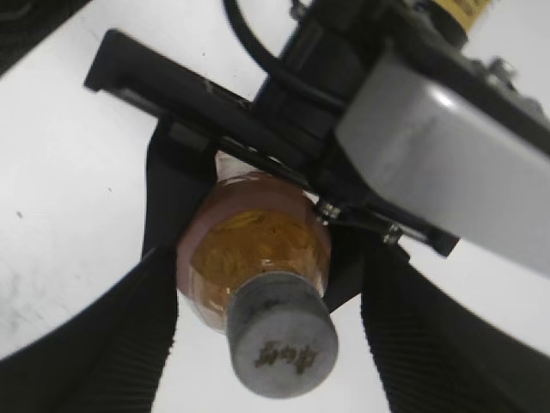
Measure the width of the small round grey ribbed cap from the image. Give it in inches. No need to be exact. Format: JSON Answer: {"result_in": 1}
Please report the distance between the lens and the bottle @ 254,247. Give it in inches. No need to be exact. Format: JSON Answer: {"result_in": 5}
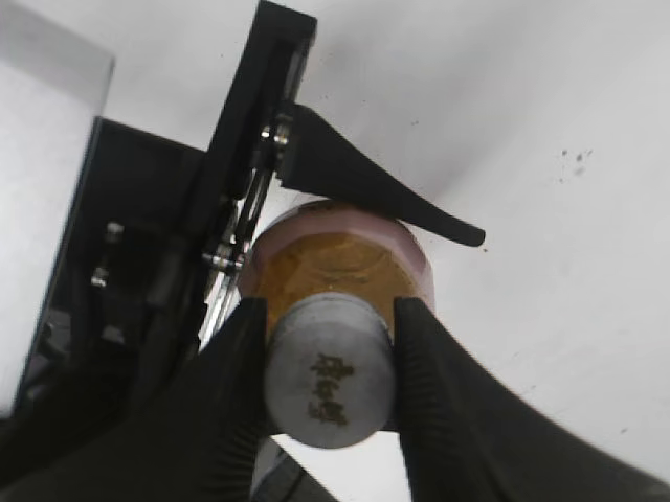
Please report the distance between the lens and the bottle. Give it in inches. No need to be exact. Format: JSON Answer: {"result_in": 6}
